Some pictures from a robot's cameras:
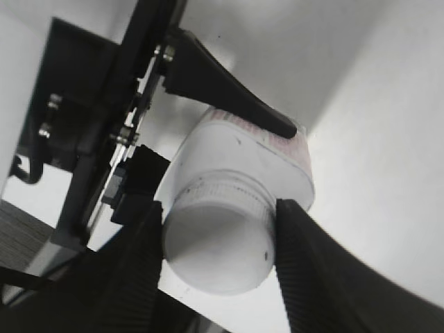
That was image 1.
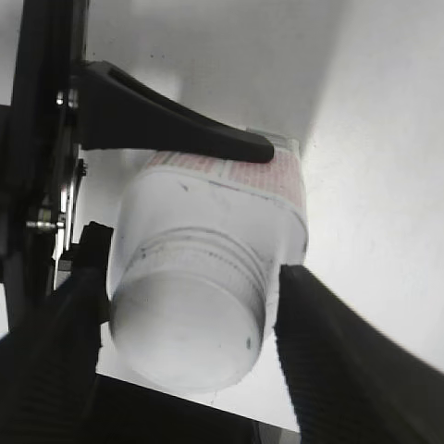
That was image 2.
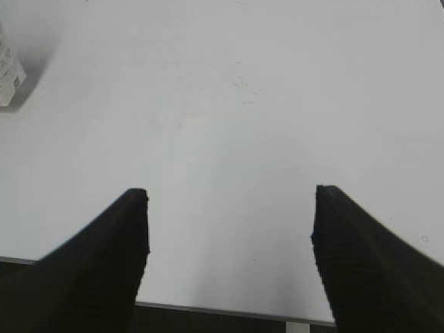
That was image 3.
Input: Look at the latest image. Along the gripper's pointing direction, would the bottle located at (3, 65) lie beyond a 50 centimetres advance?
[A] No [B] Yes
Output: A
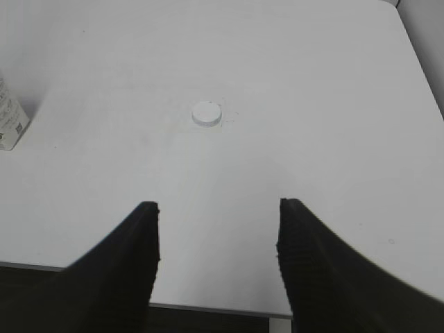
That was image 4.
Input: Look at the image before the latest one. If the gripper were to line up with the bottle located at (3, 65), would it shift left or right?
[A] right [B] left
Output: B
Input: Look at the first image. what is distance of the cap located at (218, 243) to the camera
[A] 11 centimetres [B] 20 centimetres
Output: A
